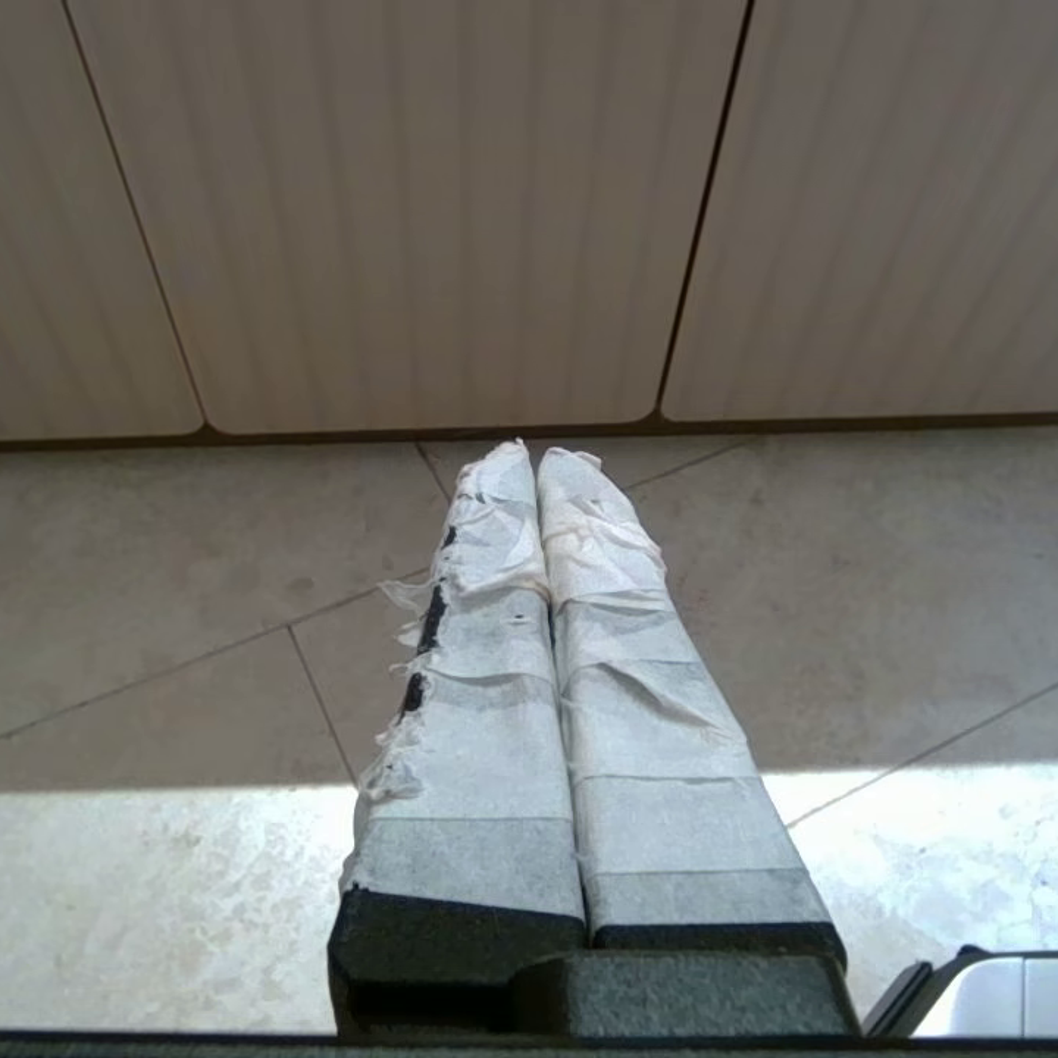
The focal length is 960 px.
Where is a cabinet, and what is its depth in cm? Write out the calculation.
Location: (423, 204)
Edge pixels: (140, 216), (694, 216)
Apparent size = 694 - 140 = 554 px
Actual size ≈ 41.8 cm
Depth = focal length · actual size / apparent size = 960 · 41.8 / 554 = 72.4 cm
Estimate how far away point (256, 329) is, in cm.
81.1
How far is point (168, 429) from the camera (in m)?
0.921
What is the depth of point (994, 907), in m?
0.715
